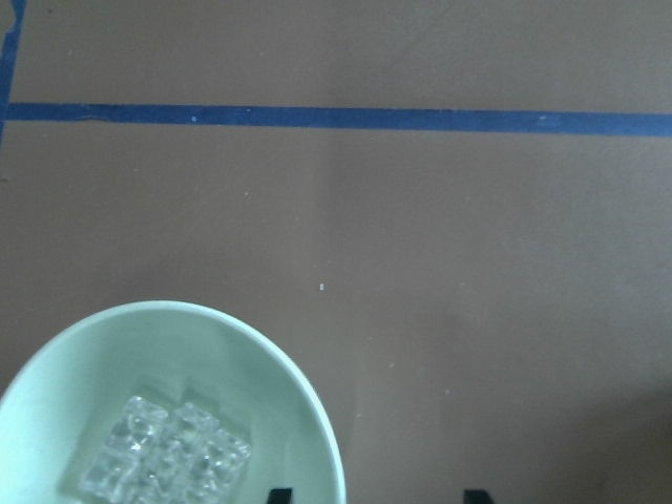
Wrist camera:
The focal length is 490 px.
Let me know the depth of the surface at (x=538, y=474). In centimetres, please. A rough figure will do.
Answer: Approx. 20 cm
Pick the farther one: the surface at (x=648, y=55) or the surface at (x=62, y=38).
Answer: The surface at (x=62, y=38)
I wonder if the surface at (x=645, y=440) is further away from the camera than the surface at (x=32, y=287).
Answer: No
